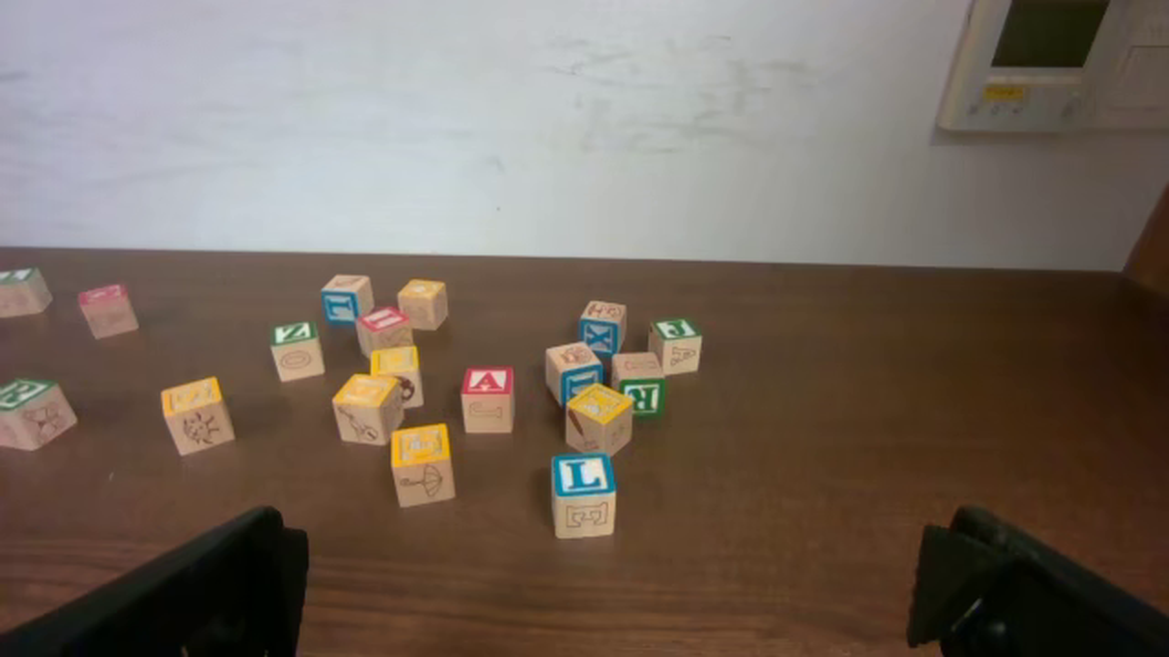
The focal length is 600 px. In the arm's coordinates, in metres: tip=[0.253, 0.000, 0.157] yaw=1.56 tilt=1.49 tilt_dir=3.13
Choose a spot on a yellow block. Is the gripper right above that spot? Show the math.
Yellow block: at (421, 446)
Going straight down, the gripper lands: below the picture
Error right in the picture ≈ -0.086 m
Error up in the picture ≈ 0.183 m
Picture right, in the arm's axes = (cos(yaw), sin(yaw)) = (cos(1.56), sin(1.56)) = (0.011, 1.000)
Picture up, in the arm's axes = (-sin(yaw), cos(yaw)) = (-1.000, 0.011)
Move = error right × picture right + error up × picture up = -0.086 × (0.011, 1.000) + 0.183 × (-1.000, 0.011) = (-0.184, -0.084) m
Goal = tip + move = (0.253, 0.000) + (-0.184, -0.084) = (0.069, -0.084) m
Distance to move = √((-0.184)² + (-0.084)²) = 0.202 m
Lined up (within 0.02 m)? 0.202 ≥ 0.02, so no
